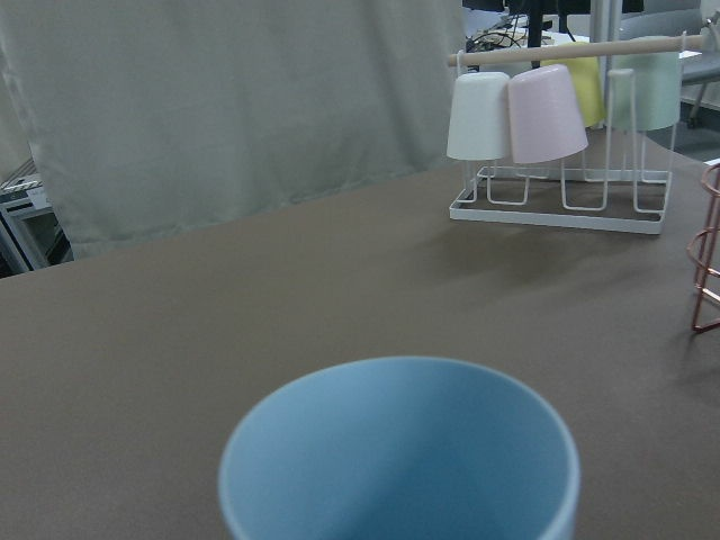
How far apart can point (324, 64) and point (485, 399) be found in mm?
1209

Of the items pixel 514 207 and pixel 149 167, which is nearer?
pixel 514 207

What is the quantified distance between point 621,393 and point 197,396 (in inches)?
13.03

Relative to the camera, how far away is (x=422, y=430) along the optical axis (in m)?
0.17

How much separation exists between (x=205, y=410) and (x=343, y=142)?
3.318 feet

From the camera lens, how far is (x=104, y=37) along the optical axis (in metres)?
1.12

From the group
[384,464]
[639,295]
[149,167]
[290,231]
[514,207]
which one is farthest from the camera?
[149,167]

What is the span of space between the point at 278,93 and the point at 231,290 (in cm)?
80.2

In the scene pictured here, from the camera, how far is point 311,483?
6.56 inches

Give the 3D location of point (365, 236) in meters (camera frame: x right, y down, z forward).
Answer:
(0.006, -0.044, 0.641)

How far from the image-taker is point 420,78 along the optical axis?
1.27 metres

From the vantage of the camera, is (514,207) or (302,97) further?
(302,97)

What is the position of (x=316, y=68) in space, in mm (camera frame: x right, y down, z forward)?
(-104, -487, 1242)

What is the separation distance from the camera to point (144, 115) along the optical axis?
3.949ft

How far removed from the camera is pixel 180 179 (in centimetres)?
128.5

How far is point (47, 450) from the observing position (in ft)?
1.38

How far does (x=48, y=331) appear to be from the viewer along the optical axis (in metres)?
0.58

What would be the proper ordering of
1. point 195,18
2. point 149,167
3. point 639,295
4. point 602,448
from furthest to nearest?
point 149,167, point 195,18, point 639,295, point 602,448

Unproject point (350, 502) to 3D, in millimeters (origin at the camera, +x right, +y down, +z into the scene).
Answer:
(-3, 76, 174)

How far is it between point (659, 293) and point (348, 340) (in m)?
0.27

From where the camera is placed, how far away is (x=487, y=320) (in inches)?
18.11

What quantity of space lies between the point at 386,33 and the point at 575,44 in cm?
79.7

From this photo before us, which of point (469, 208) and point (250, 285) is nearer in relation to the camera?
point (250, 285)
